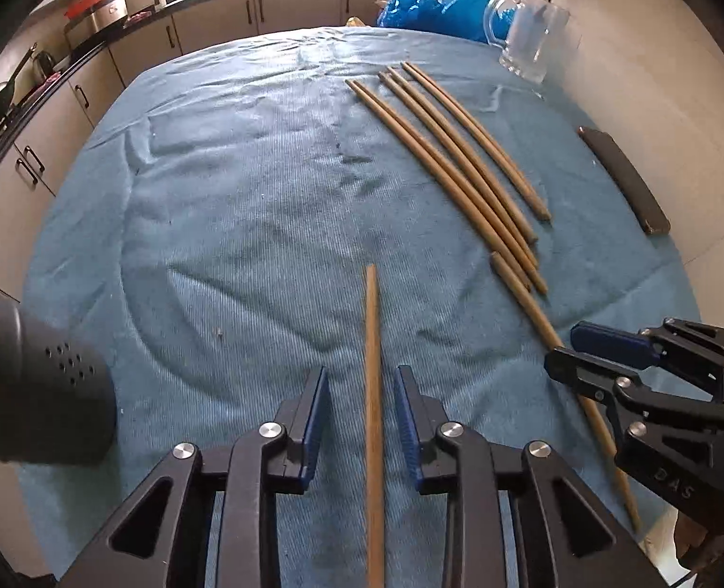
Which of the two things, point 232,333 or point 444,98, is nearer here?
point 232,333

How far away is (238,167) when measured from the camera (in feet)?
0.571

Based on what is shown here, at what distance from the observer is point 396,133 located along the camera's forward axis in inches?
7.71

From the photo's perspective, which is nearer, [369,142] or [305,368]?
[305,368]

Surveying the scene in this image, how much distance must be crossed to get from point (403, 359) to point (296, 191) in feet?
0.379

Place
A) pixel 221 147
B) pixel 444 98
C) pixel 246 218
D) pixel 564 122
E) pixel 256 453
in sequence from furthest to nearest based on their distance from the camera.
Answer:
pixel 564 122 > pixel 444 98 > pixel 221 147 > pixel 246 218 > pixel 256 453

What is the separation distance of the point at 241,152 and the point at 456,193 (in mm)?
152

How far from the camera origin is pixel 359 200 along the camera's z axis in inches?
6.60

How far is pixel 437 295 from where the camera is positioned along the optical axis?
14.7cm

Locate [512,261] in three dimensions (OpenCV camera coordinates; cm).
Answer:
(8.8, -1.9, 15.5)

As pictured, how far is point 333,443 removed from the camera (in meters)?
0.115

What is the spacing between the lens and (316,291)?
0.468 feet

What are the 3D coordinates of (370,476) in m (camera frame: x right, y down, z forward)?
(0.004, 0.079, 0.109)

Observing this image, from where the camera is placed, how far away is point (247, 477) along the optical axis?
57 mm

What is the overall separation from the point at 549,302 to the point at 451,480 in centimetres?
13.0

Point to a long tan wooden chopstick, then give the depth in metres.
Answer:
(372, 409), 0.121 metres

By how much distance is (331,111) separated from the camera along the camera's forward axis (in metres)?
0.206

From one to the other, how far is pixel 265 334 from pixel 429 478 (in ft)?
0.319
